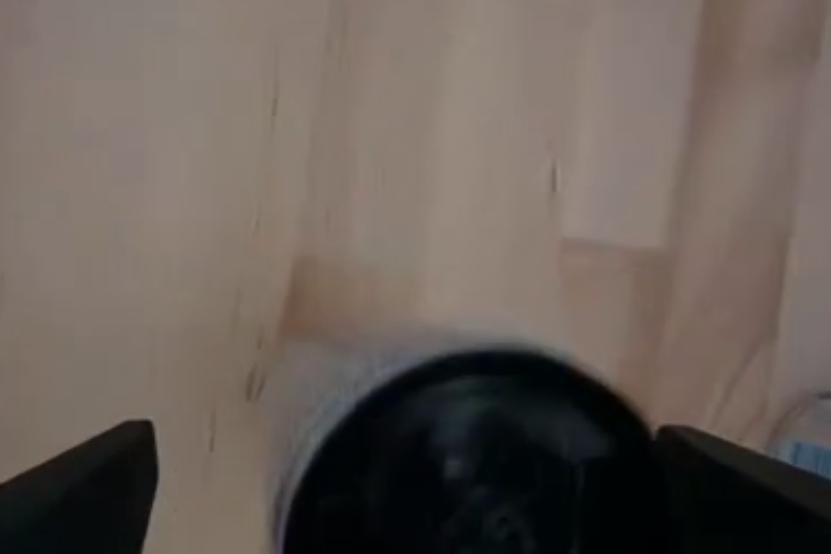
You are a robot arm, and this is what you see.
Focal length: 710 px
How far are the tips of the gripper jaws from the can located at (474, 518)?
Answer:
1.3 centimetres.
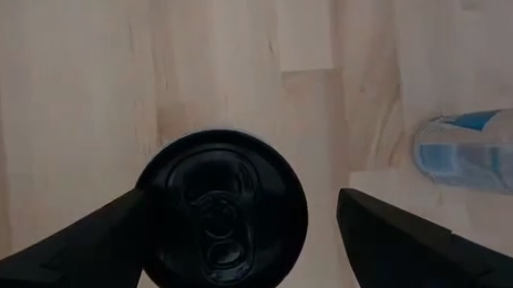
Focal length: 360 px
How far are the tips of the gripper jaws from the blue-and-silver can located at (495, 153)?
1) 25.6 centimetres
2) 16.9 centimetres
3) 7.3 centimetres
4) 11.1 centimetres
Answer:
2
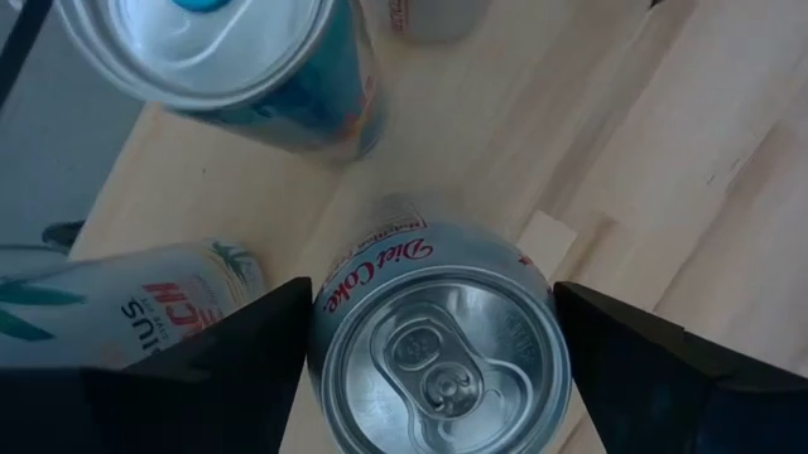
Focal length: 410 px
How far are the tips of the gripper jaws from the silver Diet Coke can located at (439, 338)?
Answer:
2.0 centimetres.
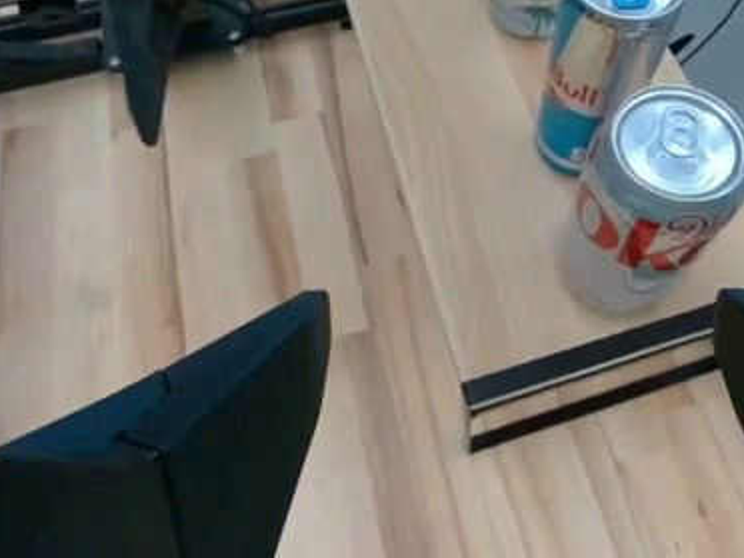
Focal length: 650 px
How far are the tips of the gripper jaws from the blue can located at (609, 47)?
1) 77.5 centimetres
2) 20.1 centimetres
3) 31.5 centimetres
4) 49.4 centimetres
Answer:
2
